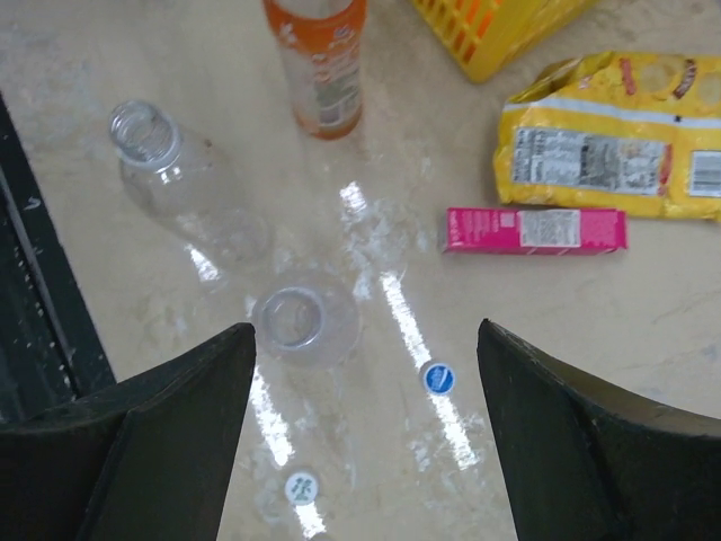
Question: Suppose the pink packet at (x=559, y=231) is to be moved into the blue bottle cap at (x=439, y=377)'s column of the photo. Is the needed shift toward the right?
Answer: no

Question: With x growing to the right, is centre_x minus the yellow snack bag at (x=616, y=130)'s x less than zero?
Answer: yes

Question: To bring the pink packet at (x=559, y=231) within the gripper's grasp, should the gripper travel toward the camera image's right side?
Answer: yes

